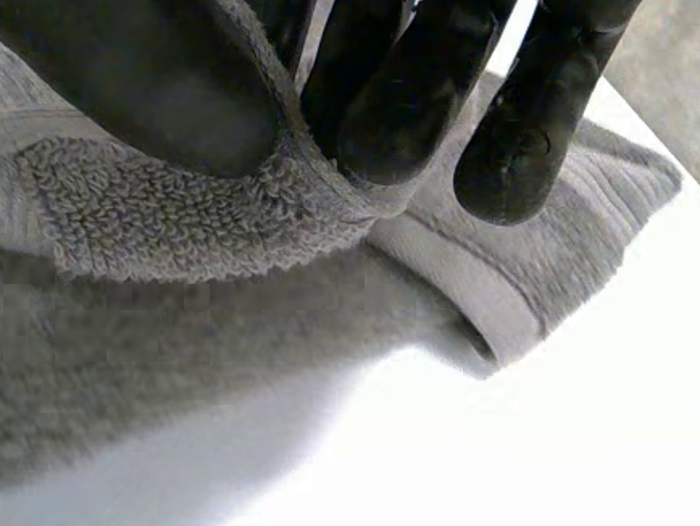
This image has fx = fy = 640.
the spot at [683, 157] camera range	63.8 cm
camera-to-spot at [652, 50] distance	64.4 cm
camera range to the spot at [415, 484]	18.9 cm
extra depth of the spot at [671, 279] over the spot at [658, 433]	14.2 cm
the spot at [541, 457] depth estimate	23.3 cm
